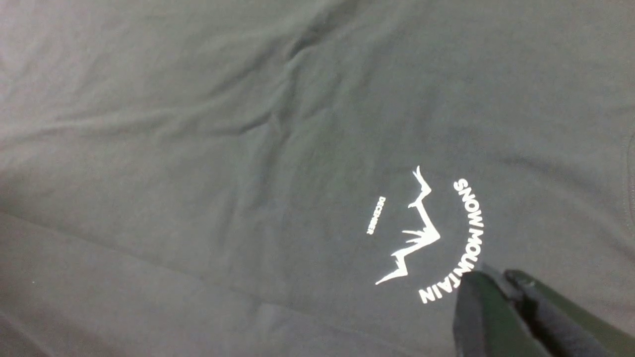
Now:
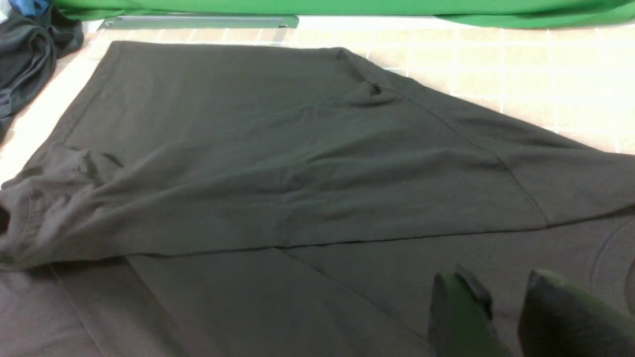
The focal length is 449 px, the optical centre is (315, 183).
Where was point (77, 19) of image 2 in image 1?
out of view
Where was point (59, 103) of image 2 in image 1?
out of view
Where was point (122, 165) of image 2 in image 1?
out of view
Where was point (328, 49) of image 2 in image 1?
out of view
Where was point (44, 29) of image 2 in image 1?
out of view
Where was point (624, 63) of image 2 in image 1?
out of view
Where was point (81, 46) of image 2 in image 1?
out of view
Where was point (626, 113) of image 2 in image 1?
out of view
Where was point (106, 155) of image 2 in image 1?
out of view
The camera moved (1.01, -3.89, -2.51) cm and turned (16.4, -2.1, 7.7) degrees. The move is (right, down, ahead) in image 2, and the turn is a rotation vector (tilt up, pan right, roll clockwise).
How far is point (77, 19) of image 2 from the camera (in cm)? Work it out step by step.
In image 1: out of view, so can't triangulate
Depth ~ 63.2 cm
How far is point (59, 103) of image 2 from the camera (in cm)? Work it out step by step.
In image 1: out of view, so can't triangulate
Depth ~ 55.0 cm
